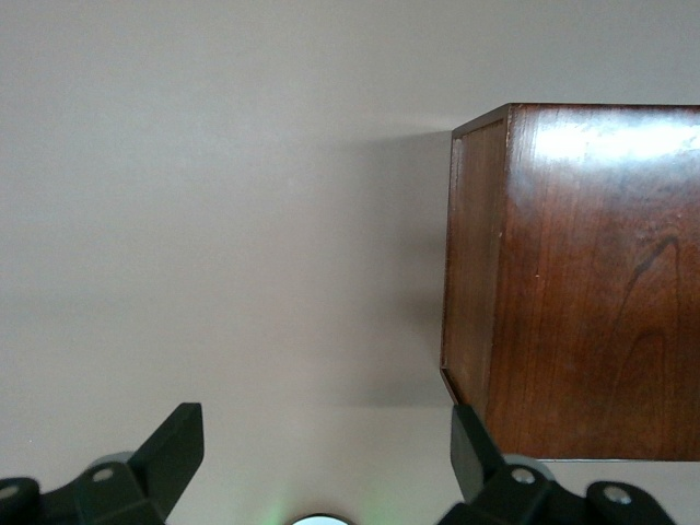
### What is the depth gap between the gripper fingertips and the wooden box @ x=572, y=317, along the approach direction only? (in mm)
Roughly 233 mm ahead of the tips.

### How far is the wooden box displaced sideways from the gripper fingers? (in mm)
It's 216 mm to the right.

